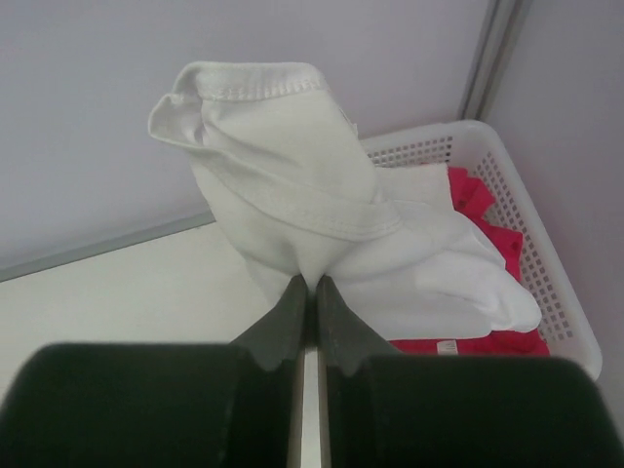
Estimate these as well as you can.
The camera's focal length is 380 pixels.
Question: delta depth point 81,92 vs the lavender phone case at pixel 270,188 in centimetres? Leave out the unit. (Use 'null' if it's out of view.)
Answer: null

Question: Locate the white t-shirt and estimate the distance from the camera (centimetres). (Use 'null' if it's out of view.)
Answer: 292,195, 14.1 centimeters

